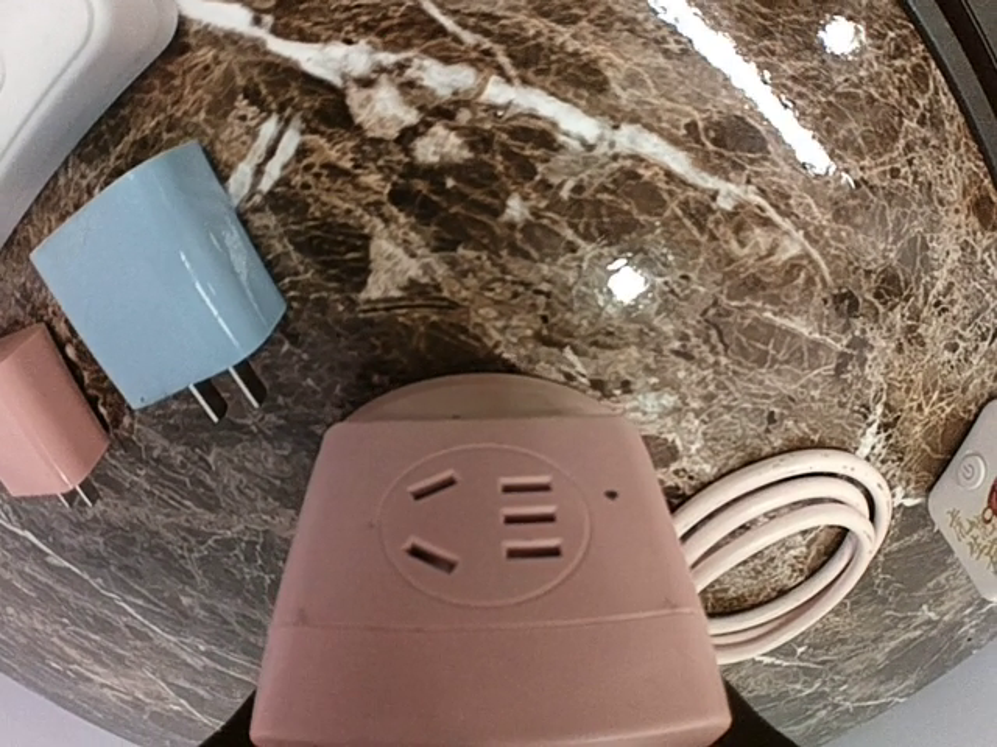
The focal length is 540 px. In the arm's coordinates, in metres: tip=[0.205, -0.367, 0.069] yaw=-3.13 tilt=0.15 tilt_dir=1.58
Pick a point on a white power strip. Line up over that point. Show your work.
White power strip: at (70, 53)
Going straight down, the gripper lands at: (495, 460)
Gap right in the image ≈ -0.067 m
Gap up in the image ≈ 0.110 m
Image right, in the arm's axes = (cos(yaw), sin(yaw)) = (cos(-3.13), sin(-3.13)) = (-1.000, -0.012)
Image up, in the arm's axes = (-sin(yaw), cos(yaw)) = (0.012, -1.000)
Move = gap right × image right + gap up × image up = -0.067 × (-1.000, -0.012) + 0.110 × (0.012, -1.000) = (0.068, -0.109) m
Target = tip + move = (0.205, -0.367) + (0.068, -0.109) = (0.273, -0.476) m
Length of the move = √(0.068² + (-0.109)²) = 0.128 m
Already lined up (within 0.02 m)? 0.128 ≥ 0.02, so no
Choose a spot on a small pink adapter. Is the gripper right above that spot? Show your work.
Small pink adapter: at (53, 439)
Going straight down, the gripper lands at: (495, 460)
Gap right in the image ≈ -0.119 m
Gap up in the image ≈ 0.023 m
Image right, in the arm's axes = (cos(yaw), sin(yaw)) = (cos(-3.13), sin(-3.13)) = (-1.000, -0.012)
Image up, in the arm's axes = (-sin(yaw), cos(yaw)) = (0.012, -1.000)
Move = gap right × image right + gap up × image up = -0.119 × (-1.000, -0.012) + 0.023 × (0.012, -1.000) = (0.119, -0.022) m
Target = tip + move = (0.205, -0.367) + (0.119, -0.022) = (0.324, -0.389) m
Length of the move = √(0.119² + (-0.022)²) = 0.121 m
Lined up (within 0.02 m)? 0.121 ≥ 0.02, so no
